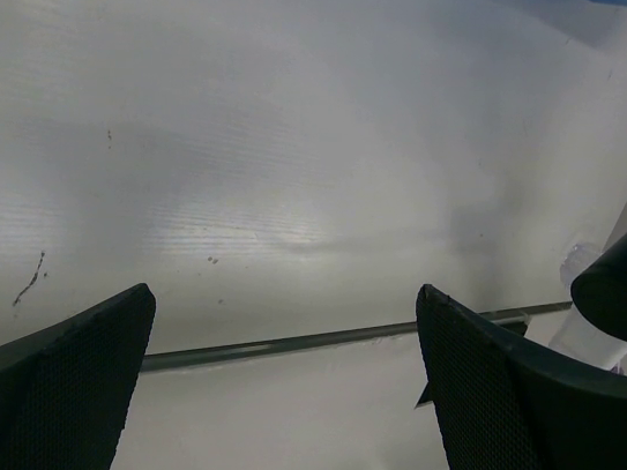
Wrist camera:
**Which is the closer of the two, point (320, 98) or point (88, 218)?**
It looks like point (88, 218) is nearer.

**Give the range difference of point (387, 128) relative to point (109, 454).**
About 280 millimetres.

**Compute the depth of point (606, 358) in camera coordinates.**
Depth: 408 millimetres.

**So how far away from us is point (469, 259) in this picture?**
About 552 millimetres.

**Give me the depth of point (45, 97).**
The depth is 245 millimetres.

